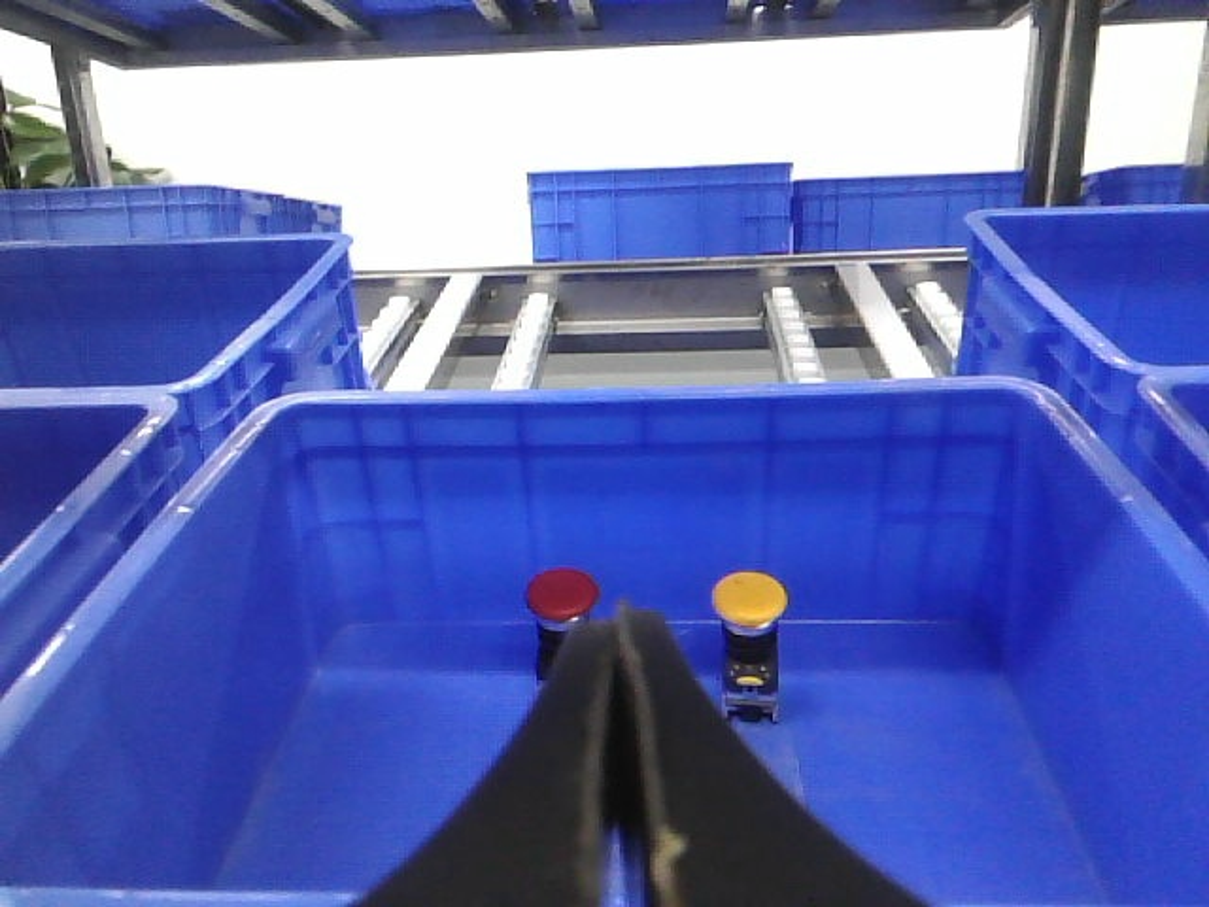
1. How wide does the red button seen at (560, 594) measure?
about 3.7 cm
2. what is distance of the blue crate seen at (682, 212) to the camera
about 143.9 cm
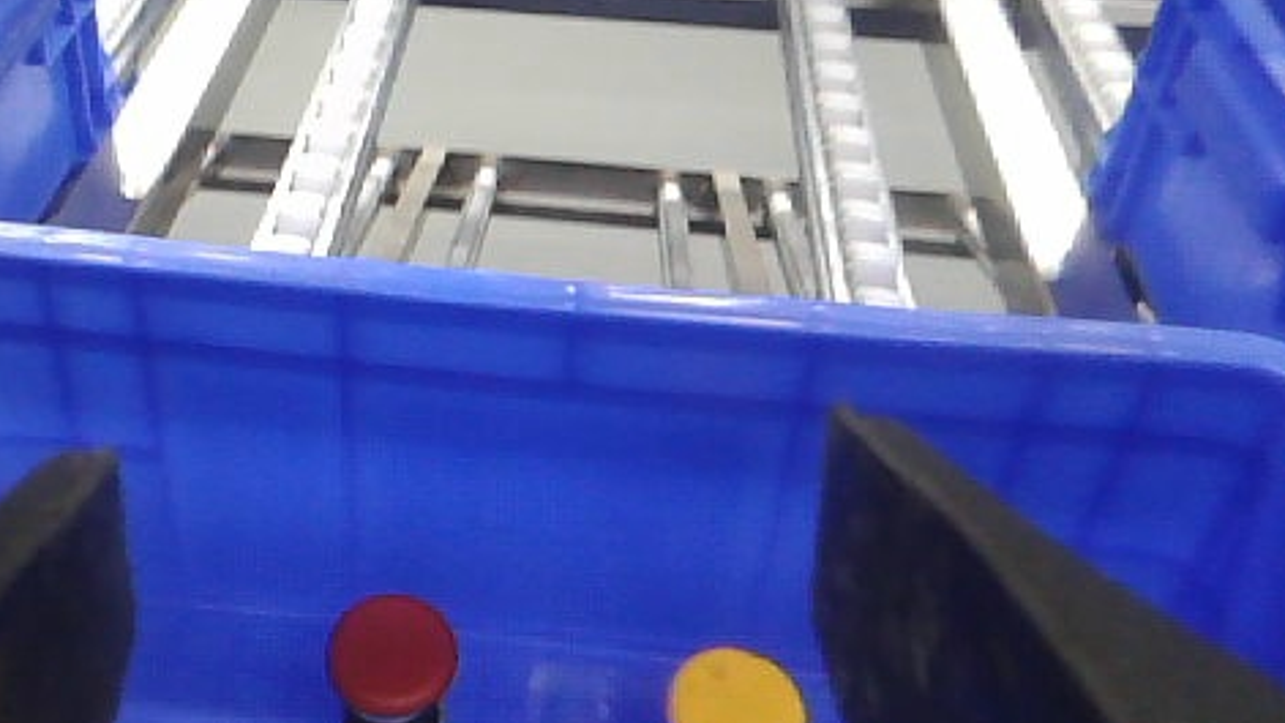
3. what is distance of the red button seen at (394, 647) to the camera
about 38.8 cm
